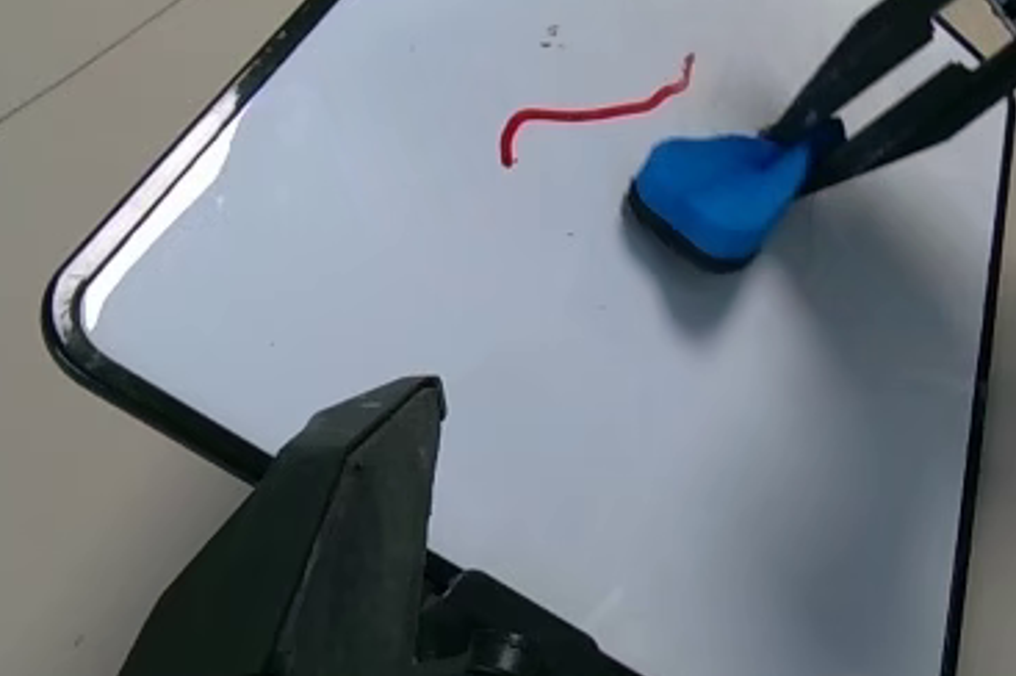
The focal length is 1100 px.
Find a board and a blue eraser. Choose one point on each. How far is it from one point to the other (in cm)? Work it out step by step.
Board: pixel (718, 466), depth: about 11.5 cm
Blue eraser: pixel (712, 195), depth: about 11.8 cm
Gap in the image plane: about 2.9 cm
Depth gap = 11.8 - 11.5 = 0.3 cm
Straight-line distance = sqrt(gap in the image plane^2 + depth gap^2) = sqrt(2.9^2 + 0.3^2) = 2.9 cm
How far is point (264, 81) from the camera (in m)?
0.094
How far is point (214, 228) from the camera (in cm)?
8.6
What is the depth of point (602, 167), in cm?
11.9
